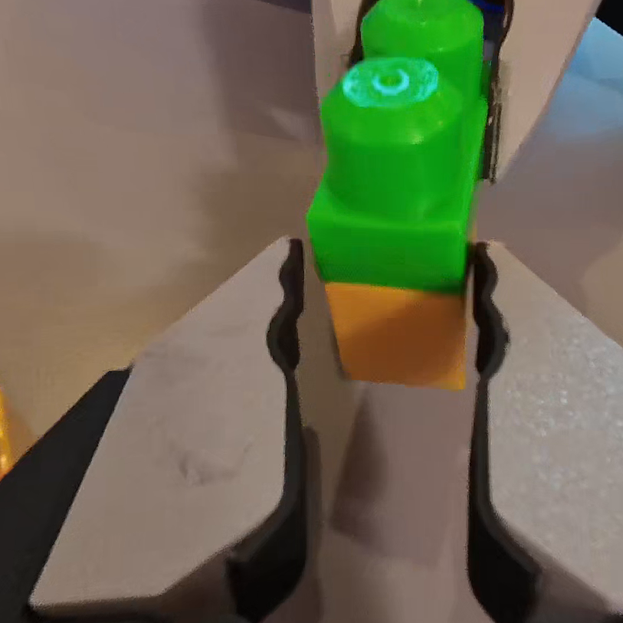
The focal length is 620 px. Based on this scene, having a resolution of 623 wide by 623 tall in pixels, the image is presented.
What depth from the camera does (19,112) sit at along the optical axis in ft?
0.814

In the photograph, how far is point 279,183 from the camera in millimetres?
247

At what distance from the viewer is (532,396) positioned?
8.5cm

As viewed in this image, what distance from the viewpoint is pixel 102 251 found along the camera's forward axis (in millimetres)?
220

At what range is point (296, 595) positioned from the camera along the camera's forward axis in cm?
17.0

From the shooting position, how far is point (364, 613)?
0.556 ft

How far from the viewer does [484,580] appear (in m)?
0.074

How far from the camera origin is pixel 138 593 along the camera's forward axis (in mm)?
67
